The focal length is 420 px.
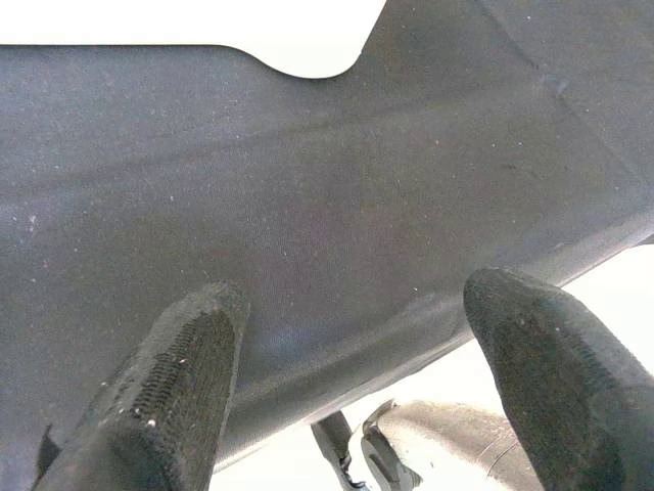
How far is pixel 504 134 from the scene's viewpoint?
23.6 cm

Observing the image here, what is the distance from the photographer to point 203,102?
182 mm

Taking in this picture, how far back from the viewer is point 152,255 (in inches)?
5.91

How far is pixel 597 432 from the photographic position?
0.197ft

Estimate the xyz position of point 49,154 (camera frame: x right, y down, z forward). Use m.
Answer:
(-0.106, -0.035, 0.152)

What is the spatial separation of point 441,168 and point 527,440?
159 millimetres

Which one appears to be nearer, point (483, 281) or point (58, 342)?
point (483, 281)

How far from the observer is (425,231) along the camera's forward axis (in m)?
0.193

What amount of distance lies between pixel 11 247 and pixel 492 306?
15.1 centimetres

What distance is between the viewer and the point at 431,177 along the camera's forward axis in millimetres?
207

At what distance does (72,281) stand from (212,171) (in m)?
0.066

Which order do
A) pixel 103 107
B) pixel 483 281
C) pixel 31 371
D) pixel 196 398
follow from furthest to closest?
1. pixel 103 107
2. pixel 31 371
3. pixel 483 281
4. pixel 196 398

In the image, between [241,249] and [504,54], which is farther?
[504,54]

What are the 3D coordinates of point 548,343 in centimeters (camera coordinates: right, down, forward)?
(3.8, 1.7, 7.2)

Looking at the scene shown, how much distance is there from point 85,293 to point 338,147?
123 mm

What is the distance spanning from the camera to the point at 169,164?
0.166 metres

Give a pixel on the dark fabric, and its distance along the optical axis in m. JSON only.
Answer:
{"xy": [327, 205], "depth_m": 0.182}

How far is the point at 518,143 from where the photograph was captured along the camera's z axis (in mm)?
236
